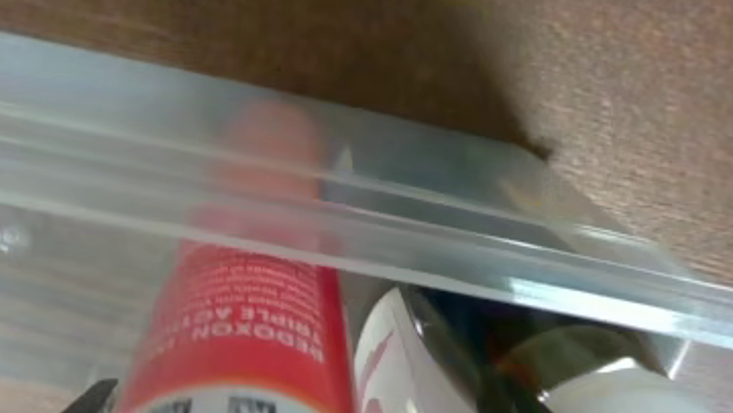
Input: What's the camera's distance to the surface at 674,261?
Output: 210 mm.
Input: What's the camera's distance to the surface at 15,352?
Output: 200 mm.
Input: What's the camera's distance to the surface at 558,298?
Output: 93 mm.
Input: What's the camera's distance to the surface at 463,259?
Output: 93 mm.
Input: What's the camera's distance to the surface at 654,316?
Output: 96 mm.
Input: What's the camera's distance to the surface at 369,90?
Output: 178 mm.
